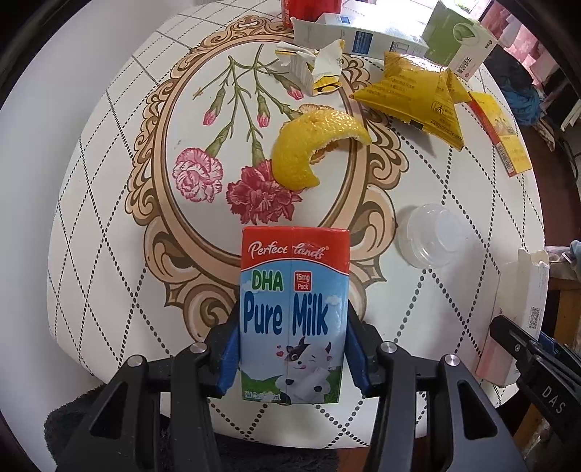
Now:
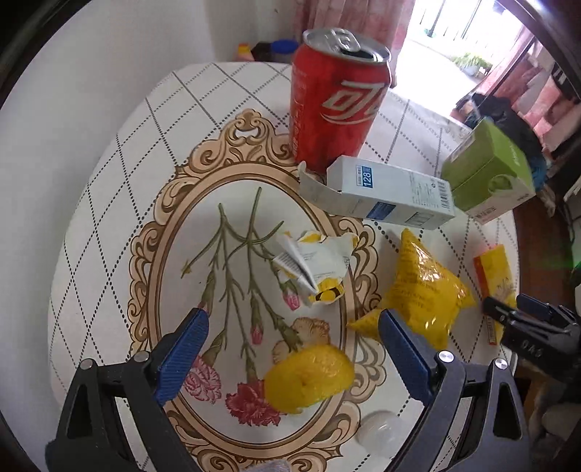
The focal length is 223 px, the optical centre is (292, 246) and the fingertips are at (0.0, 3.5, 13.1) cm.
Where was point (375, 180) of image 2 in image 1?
[352, 22]
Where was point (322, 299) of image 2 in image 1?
[323, 90]
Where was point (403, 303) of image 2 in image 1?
[395, 86]
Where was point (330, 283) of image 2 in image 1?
[329, 80]
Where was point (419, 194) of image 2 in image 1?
[391, 31]
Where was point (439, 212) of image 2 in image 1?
[412, 42]
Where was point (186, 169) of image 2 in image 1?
[199, 48]
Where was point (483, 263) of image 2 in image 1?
[475, 98]
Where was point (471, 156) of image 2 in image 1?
[435, 21]
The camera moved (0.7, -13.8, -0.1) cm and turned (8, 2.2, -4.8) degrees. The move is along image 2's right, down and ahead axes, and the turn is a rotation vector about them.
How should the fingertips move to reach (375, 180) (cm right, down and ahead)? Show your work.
In image 1: (352, 22)
Lens distortion: too large to triangulate
Depth by eye ~ 15.1 cm
Right of the camera ~ 6.1 cm
Down from the camera ~ -4.9 cm
Offset = (right, down, depth) - fingertips = (6.1, -4.9, 15.1) - (0.0, 3.5, 13.1) = (6.1, -8.4, 2.0) cm
Between the fingers? no
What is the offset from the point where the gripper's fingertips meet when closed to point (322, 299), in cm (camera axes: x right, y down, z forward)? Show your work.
In image 1: (323, 90)
Lens distortion: too large to triangulate
Depth by eye ~ 15.8 cm
Right of the camera = (x - centre x) * depth / focal length = (322 - 292) * 15.8 / 223 = 2.1 cm
Down from the camera = (y - centre y) * depth / focal length = (299 - 246) * 15.8 / 223 = 3.8 cm
Offset = (right, down, depth) - fingertips = (2.1, 3.8, 15.8) - (0.0, 3.5, 13.1) = (2.1, 0.3, 2.7) cm
Between the fingers? no
